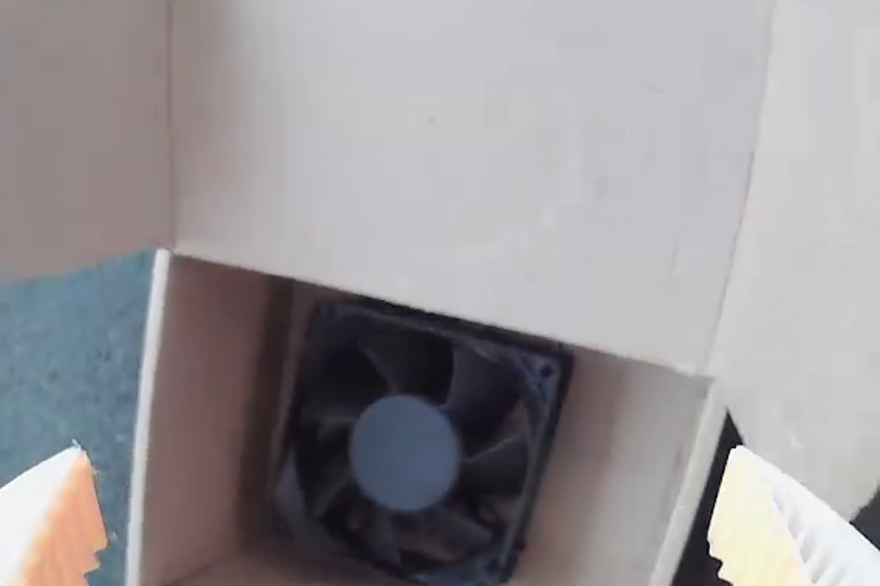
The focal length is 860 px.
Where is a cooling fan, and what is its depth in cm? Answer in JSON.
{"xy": [409, 456], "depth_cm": 29.9}
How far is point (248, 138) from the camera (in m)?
0.228
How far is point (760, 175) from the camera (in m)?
0.180
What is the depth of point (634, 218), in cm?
19.6
